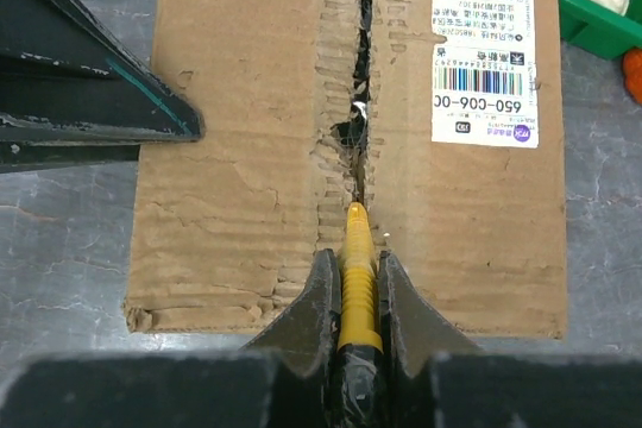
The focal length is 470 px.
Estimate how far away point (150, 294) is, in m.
0.18
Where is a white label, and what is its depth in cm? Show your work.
Location: (480, 41)
Edges: (443, 36), (534, 35)
Size in the image = sqrt((534 - 443)**2 + (36 - 35)**2) = 91 px
Physical size ~ 4.4 cm
Distance from the camera = focal length * physical size / size in the image = 470 * 4.4 / 91 = 22.7 cm
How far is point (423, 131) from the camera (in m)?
0.21
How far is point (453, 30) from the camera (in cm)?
21.5
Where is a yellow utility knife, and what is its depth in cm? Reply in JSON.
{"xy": [358, 279], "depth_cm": 12.1}
